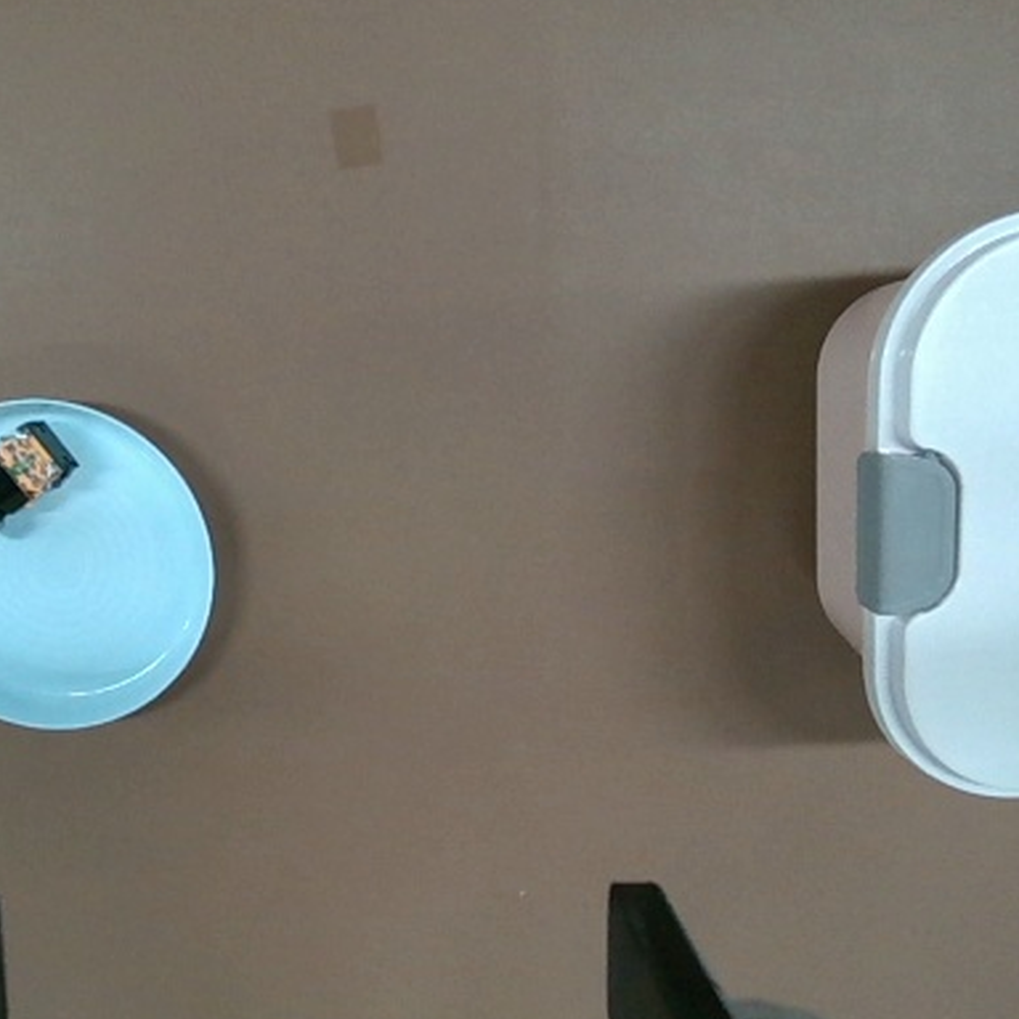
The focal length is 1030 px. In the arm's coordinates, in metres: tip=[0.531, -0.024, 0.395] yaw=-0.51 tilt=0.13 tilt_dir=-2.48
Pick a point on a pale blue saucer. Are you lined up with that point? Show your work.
Pale blue saucer: pixel (59, 622)
Spot straight below the gripper: (394, 483)
Gap right in the image ≈ -0.189 m
Gap up in the image ≈ -0.075 m
Image right, in the arm's axes = (cos(yaw), sin(yaw)) = (cos(-0.51), sin(-0.51)) = (0.873, -0.488)
Image up, in the arm's axes = (-sin(yaw), cos(yaw)) = (0.488, 0.873)
Move = gap right × image right + gap up × image up = -0.189 × (0.873, -0.488) + (-0.075) × (0.488, 0.873) = (-0.202, 0.027) m
Target = tip + move = (0.531, -0.024) + (-0.202, 0.027) = (0.329, 0.003) m
Distance to move = √((-0.202)² + 0.027²) = 0.204 m
Lined up (within 0.02 m)? 0.204 ≥ 0.02, so no
